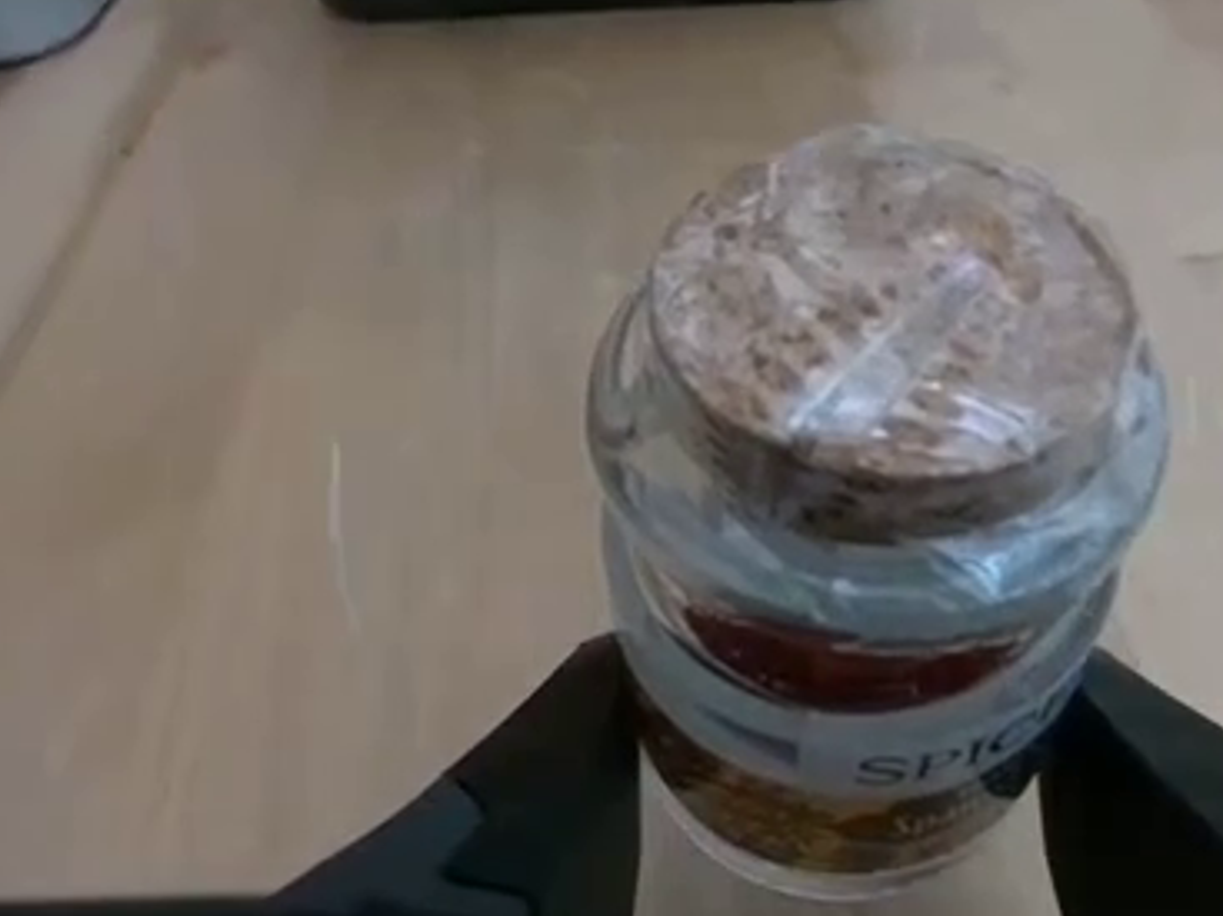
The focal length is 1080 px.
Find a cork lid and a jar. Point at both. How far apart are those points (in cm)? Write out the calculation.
Cork lid: pixel (891, 298), depth ≈ 7.2 cm
Jar: pixel (878, 414), depth ≈ 6.6 cm
Offset in the image plane ≈ 0.8 cm
Depth offset = 7.2 − 6.6 = 0.6 cm
Distance = √(offset in the image plane² + depth offset²) = √(0.8² + 0.6²) = 1.0 cm
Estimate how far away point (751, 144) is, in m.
0.26
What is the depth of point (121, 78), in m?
0.31
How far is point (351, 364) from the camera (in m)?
0.21
